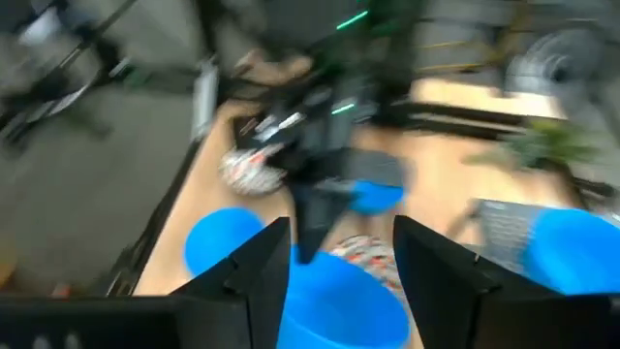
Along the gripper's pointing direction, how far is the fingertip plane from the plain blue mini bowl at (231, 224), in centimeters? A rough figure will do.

34 cm or so.

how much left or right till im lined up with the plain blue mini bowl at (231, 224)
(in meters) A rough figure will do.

Just about 0.15 m to the left.

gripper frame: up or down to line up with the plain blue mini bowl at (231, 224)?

Move down.

